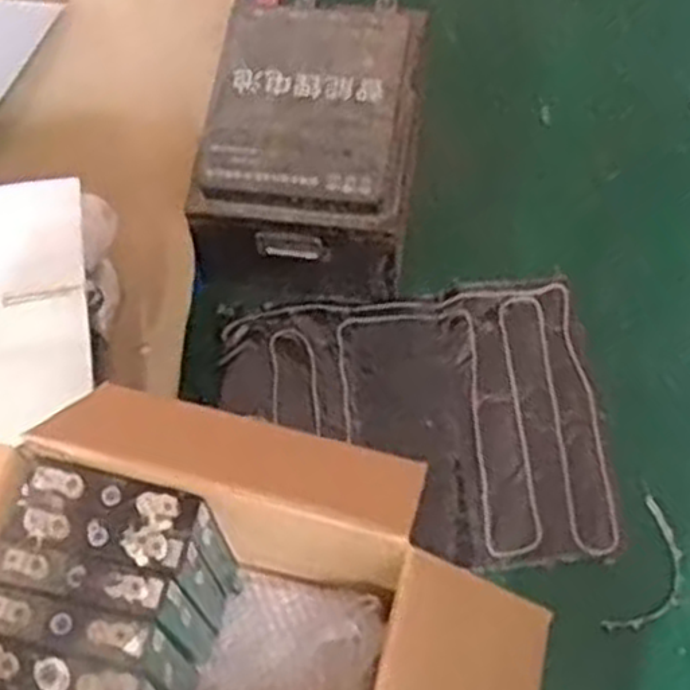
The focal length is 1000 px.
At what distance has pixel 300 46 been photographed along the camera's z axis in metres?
1.45

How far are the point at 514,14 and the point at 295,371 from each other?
76.0 centimetres

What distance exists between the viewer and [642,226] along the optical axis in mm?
1618

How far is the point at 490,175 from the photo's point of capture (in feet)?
5.37

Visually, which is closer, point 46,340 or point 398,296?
point 46,340

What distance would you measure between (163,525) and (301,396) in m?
0.82

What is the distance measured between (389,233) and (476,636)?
74.4 cm

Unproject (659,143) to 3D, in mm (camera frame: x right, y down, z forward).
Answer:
(513, -329, 1672)

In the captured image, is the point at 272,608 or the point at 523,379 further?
the point at 523,379

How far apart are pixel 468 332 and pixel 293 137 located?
0.42 meters

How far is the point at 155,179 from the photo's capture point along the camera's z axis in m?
1.50

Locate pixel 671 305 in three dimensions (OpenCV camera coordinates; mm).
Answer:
(500, -60, 1569)

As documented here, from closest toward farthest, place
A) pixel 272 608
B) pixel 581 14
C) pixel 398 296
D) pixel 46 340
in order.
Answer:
pixel 272 608 → pixel 46 340 → pixel 398 296 → pixel 581 14

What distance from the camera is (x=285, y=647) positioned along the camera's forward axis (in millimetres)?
879

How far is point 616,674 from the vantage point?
1.38m

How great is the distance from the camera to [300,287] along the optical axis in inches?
61.58

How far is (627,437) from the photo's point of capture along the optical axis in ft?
4.88

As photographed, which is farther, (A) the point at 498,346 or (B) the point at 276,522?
(A) the point at 498,346

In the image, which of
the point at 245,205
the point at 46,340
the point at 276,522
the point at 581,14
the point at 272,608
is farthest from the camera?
the point at 581,14

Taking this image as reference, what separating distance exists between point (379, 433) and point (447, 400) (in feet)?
0.37

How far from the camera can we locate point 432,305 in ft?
5.13

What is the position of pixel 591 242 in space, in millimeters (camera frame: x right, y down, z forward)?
(388, -161, 1610)

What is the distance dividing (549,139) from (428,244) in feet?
0.88
